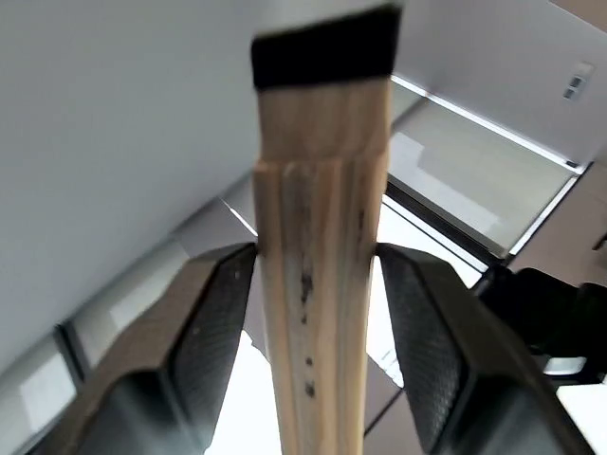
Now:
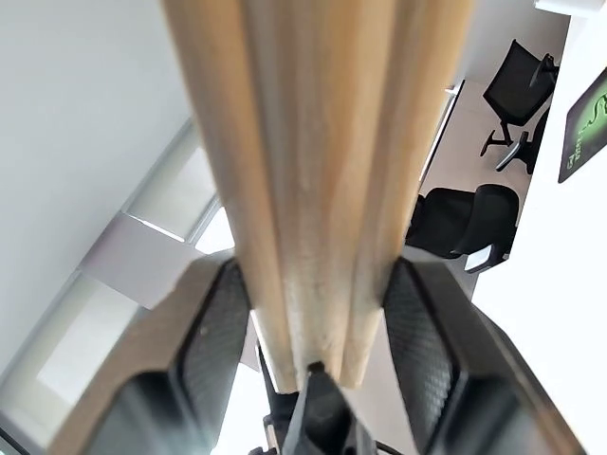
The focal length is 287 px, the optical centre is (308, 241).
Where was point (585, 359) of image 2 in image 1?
out of view
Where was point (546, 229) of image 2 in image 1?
out of view
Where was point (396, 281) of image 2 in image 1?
on the gripper
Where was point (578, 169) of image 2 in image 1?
out of view
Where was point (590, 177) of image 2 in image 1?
out of view
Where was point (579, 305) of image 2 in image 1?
out of view
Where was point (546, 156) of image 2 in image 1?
out of view
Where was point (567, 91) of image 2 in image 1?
out of view
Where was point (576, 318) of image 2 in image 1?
out of view
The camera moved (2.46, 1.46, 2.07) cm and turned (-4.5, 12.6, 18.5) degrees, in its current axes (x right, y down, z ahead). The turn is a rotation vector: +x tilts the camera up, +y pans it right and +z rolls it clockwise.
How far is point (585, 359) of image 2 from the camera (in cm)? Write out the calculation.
Match in image 1: out of view, so can't triangulate
Estimated depth ~ 38.5 cm
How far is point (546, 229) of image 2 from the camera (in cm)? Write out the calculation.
Match in image 1: out of view, so can't triangulate
Estimated depth ~ 63.8 cm
